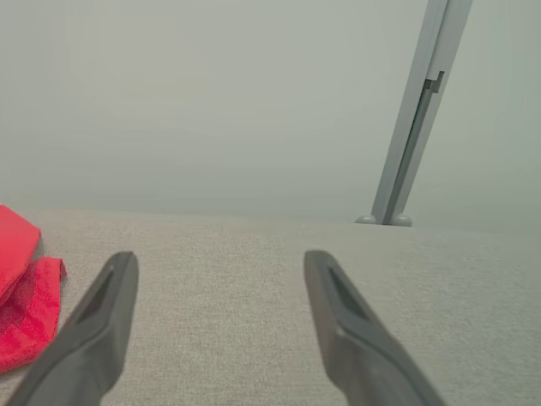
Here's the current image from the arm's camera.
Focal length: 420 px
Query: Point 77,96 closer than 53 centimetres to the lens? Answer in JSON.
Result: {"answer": false}
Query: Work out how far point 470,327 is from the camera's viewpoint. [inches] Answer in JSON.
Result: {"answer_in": 13.2}
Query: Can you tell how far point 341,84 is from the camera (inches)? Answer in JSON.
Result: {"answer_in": 28.1}
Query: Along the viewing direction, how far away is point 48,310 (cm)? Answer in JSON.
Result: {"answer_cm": 28.3}
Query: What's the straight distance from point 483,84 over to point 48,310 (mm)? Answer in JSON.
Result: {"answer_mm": 746}
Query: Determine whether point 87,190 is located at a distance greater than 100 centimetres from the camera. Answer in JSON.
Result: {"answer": false}
